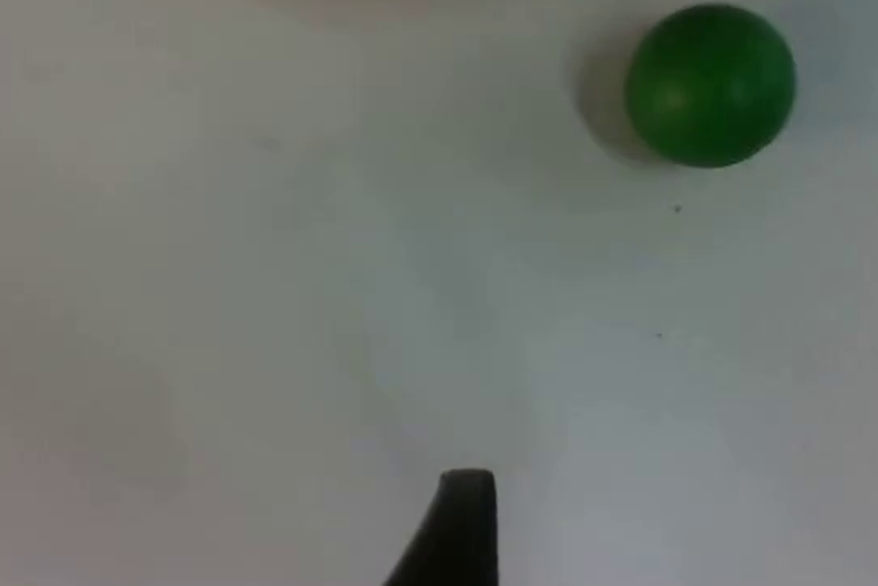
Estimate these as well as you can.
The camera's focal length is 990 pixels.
[request] Camera-to-ball range, in inches? Use a full sentence.
[reply] In this image, the depth of the ball is roughly 10 inches.
